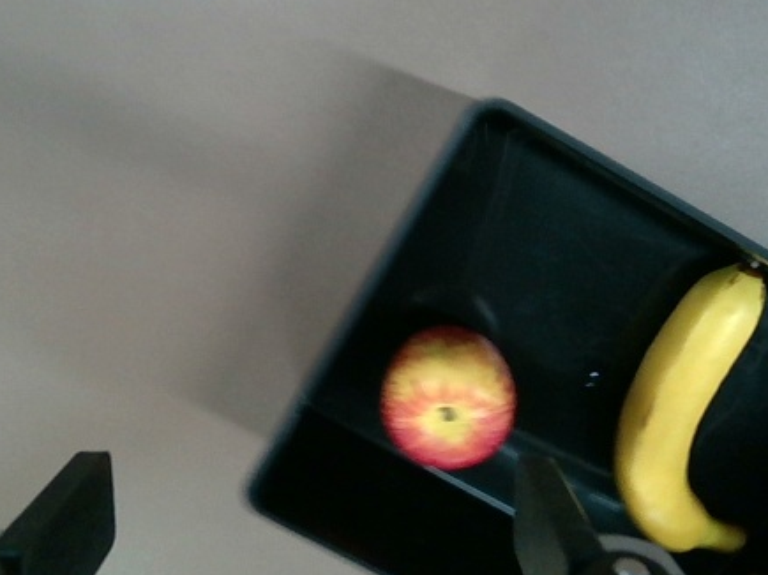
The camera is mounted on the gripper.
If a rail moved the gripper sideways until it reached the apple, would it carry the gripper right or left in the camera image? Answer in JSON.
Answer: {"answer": "right"}
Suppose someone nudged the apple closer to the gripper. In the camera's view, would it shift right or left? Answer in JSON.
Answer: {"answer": "left"}
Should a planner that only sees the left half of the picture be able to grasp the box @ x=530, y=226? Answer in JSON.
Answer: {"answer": "no"}
